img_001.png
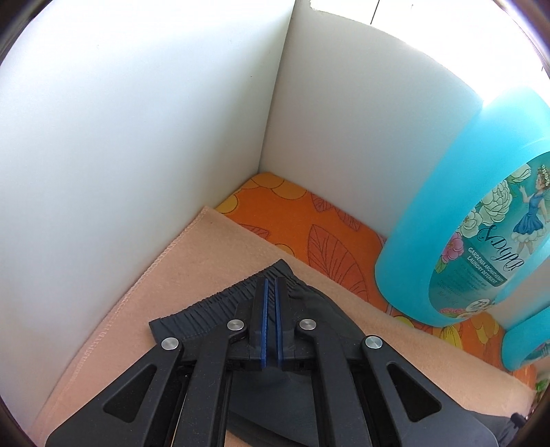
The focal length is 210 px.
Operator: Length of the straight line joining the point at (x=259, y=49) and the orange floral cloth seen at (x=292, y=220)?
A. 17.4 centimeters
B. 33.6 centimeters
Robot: A
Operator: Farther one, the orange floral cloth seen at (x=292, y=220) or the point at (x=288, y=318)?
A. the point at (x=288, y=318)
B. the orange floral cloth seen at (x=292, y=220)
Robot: B
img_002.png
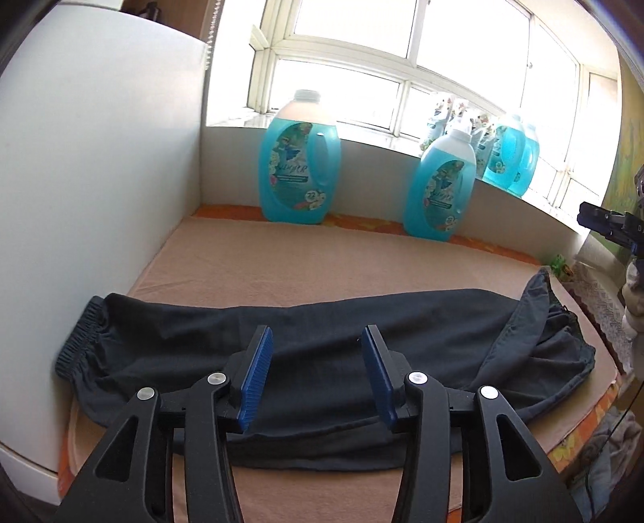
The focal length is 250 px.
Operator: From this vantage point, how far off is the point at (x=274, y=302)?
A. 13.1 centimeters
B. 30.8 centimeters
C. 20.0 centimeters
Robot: B
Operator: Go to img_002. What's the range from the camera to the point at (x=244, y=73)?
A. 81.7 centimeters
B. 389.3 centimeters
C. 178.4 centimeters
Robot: A
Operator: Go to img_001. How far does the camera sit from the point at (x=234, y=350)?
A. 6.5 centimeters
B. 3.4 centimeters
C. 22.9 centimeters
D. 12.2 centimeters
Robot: A
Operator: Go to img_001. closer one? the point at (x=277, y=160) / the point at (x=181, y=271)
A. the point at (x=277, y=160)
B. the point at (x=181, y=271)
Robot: B
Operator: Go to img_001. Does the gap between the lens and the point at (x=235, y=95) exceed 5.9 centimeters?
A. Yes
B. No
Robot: A
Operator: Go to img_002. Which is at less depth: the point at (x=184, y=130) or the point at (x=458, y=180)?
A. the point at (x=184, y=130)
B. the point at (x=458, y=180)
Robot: A
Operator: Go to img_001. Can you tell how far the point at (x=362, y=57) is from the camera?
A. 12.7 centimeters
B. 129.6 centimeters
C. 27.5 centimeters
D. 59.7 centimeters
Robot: A
